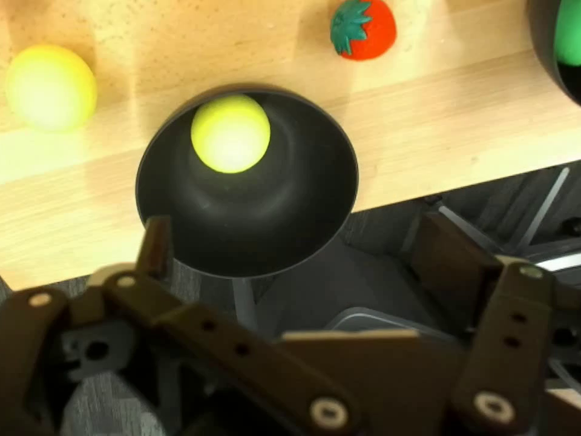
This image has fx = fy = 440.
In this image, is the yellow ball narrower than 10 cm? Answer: Yes
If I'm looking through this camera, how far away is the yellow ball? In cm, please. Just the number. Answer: 31.4
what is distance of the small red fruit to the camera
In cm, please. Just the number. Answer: 29.3
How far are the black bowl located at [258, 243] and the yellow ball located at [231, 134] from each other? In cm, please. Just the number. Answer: 12.2
